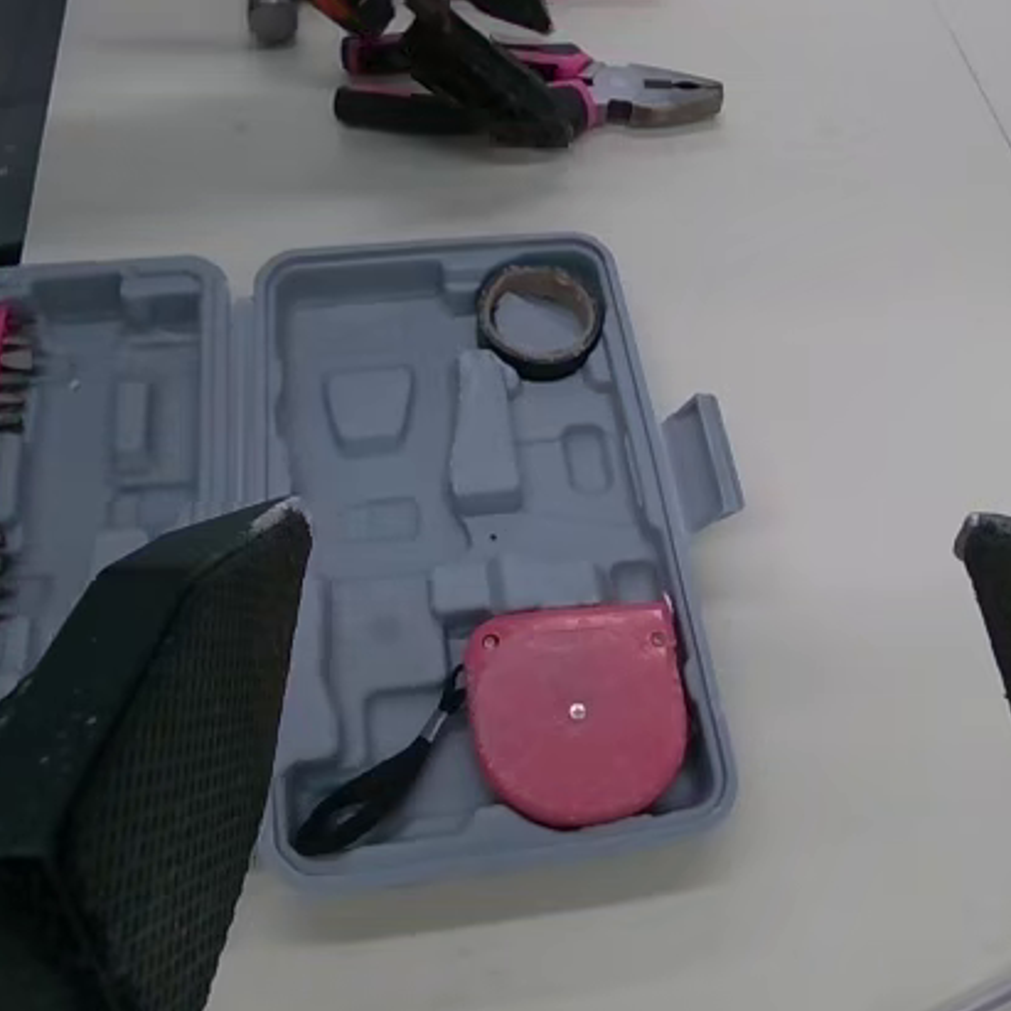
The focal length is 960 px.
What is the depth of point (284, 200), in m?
0.35
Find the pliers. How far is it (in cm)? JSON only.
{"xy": [594, 92], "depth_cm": 36.9}
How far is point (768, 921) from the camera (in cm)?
24.6
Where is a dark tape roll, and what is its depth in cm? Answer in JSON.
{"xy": [522, 279], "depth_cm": 32.4}
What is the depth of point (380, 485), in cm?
28.9
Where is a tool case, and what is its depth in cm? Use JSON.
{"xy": [466, 500], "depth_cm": 28.3}
